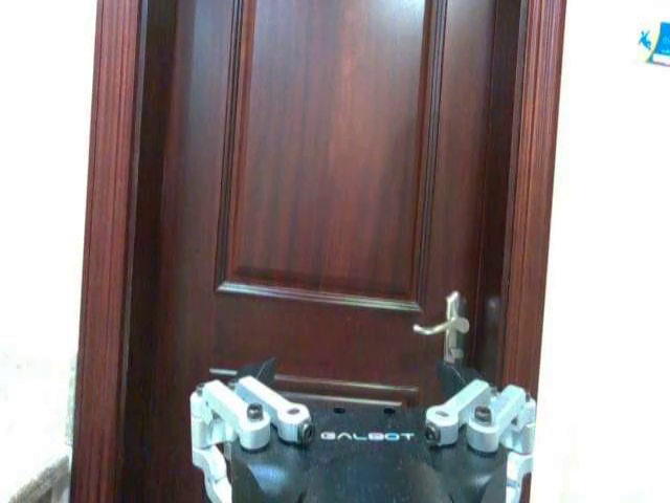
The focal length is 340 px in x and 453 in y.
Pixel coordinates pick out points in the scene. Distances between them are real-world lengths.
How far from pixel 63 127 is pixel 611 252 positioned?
102.5cm

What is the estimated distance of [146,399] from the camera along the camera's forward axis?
661 millimetres

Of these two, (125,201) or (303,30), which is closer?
(125,201)

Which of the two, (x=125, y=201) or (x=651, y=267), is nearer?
(x=125, y=201)

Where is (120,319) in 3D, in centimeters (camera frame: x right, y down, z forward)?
(-37.9, 8.4, 57.9)

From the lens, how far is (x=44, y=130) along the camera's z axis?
0.579 metres

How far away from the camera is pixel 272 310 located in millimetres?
699

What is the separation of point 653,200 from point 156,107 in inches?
38.14

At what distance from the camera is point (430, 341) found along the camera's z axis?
721 millimetres

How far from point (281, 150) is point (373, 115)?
20.1 cm

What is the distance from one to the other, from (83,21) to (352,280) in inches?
23.59

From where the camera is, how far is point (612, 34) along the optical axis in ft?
2.113

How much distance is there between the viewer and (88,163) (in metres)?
0.568

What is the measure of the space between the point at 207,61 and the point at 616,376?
93.7cm

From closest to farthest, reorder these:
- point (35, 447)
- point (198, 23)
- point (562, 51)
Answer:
point (35, 447) < point (562, 51) < point (198, 23)

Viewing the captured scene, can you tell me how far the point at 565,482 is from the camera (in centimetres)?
64.5

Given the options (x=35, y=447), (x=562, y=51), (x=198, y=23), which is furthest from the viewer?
(x=198, y=23)

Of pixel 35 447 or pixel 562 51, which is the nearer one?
pixel 35 447

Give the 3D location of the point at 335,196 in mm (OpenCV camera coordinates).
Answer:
(-9, -91, 708)

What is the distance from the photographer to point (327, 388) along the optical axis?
0.708 m

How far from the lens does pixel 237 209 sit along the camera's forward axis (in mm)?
694

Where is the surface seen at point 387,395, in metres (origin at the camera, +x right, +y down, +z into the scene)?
(0.102, 0.224, 0.714)

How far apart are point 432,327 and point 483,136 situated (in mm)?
328
